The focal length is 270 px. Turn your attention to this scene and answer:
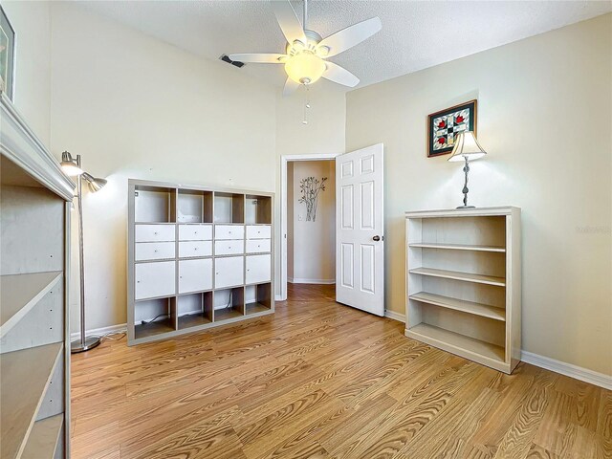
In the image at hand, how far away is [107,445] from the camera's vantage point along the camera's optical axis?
1.26 m

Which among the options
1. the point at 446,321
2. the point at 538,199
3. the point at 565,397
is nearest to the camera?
the point at 565,397

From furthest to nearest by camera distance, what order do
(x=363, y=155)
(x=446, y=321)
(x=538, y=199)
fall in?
(x=363, y=155), (x=446, y=321), (x=538, y=199)

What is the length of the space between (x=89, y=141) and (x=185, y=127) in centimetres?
87

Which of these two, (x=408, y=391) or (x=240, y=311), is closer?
(x=408, y=391)

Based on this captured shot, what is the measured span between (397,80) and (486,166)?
1.39 m

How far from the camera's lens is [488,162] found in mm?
2332

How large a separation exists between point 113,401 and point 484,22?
12.1 ft

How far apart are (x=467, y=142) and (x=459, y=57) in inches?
38.5

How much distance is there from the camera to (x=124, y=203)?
2.52 meters

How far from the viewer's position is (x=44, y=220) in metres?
0.97

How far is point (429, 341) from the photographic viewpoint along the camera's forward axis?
234 centimetres

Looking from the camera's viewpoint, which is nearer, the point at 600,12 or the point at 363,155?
the point at 600,12

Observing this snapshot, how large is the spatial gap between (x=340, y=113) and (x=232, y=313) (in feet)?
9.18

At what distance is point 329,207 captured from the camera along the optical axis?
498 centimetres

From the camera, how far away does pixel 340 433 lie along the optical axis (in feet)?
4.42

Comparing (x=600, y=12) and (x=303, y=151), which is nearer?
(x=600, y=12)

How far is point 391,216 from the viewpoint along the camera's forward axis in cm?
304

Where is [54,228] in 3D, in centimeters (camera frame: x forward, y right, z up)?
(100, -94, 1)

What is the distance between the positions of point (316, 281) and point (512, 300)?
330 cm

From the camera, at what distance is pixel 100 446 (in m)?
1.25

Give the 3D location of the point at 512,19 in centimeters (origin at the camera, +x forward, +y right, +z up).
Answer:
(203, 156, 159)

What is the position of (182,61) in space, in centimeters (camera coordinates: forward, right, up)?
(286, -132, 179)
